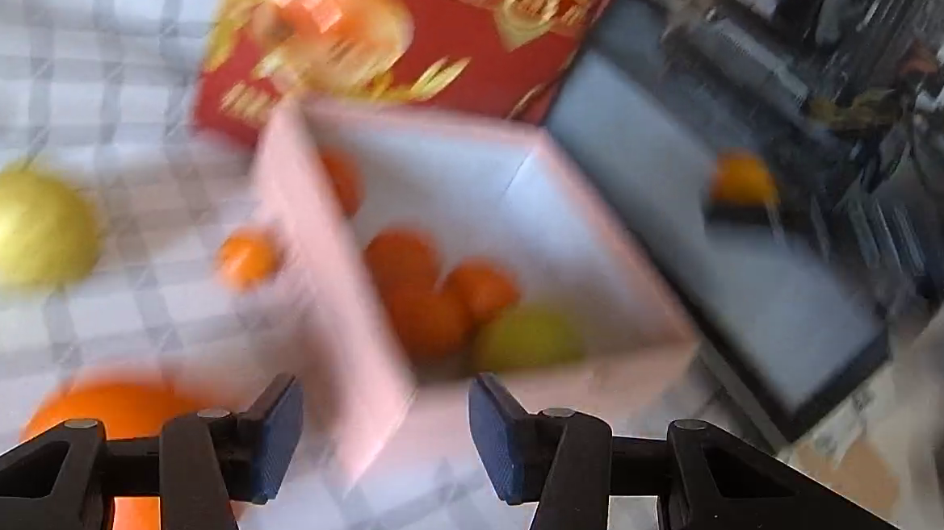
Q: Let me know the depth of the small orange. Tell me briefly.
A: Its depth is about 29.5 cm.
Q: Let me know the depth of the yellow lemon. Tell me briefly.
A: Its depth is about 21.9 cm.
Q: need width of the small orange
Tell me briefly.
A: About 3.5 cm across.
